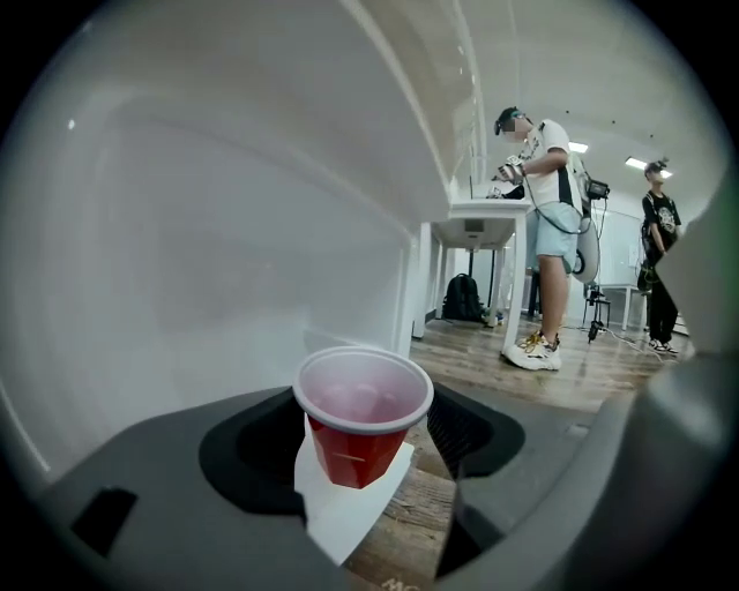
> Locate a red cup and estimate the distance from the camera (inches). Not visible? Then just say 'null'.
(360,429), 2 inches
